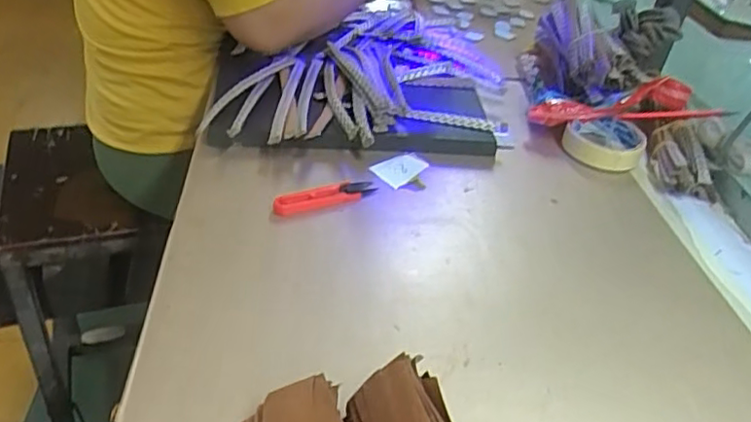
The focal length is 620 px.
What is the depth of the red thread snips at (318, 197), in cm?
57.8
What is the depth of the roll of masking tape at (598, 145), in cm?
70.0
